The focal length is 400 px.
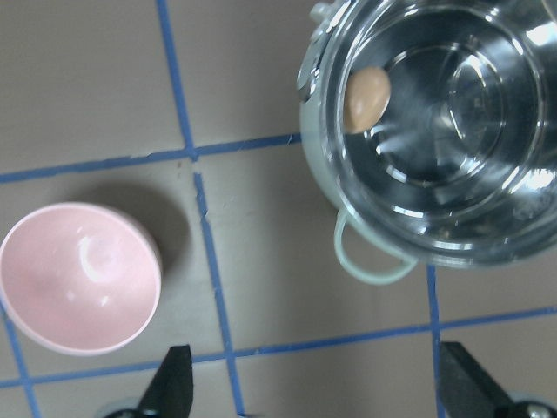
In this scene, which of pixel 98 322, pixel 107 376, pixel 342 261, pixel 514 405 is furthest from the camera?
pixel 107 376

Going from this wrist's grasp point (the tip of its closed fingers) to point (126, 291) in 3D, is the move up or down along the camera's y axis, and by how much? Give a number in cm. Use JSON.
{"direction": "down", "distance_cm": 2.9}

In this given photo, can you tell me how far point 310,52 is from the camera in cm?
32.2

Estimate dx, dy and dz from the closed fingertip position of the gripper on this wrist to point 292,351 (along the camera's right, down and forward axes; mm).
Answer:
(1, 105, 307)

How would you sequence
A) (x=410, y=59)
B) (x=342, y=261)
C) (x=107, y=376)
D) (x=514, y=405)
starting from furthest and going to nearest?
(x=107, y=376), (x=410, y=59), (x=342, y=261), (x=514, y=405)

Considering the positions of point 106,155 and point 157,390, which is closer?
point 157,390

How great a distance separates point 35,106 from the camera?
407 millimetres

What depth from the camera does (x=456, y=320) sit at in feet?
1.52

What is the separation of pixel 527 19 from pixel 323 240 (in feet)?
0.89

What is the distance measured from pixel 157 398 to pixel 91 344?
32.7cm

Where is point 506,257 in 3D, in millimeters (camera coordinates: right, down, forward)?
(178, 37, 317)

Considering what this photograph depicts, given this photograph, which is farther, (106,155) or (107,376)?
(107,376)

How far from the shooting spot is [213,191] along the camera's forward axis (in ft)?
1.41

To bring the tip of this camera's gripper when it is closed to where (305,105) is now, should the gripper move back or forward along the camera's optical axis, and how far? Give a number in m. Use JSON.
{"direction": "forward", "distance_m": 0.165}

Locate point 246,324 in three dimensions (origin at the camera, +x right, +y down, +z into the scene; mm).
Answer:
(-39, 129, 459)

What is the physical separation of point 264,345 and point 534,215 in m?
0.30

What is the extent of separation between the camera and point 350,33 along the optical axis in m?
0.28

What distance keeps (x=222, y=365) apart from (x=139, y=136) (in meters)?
0.27

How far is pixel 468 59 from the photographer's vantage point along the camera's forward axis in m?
0.37

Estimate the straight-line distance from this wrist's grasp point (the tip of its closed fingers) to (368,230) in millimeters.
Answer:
156

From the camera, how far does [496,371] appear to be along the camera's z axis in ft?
1.57

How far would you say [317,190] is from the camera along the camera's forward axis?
1.416 ft

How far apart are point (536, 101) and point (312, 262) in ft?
0.87

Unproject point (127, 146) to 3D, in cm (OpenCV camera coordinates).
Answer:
(-15.9, -6.6, 41.8)

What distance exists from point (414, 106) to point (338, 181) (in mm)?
144

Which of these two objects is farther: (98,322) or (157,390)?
(98,322)

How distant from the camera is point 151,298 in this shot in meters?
0.40
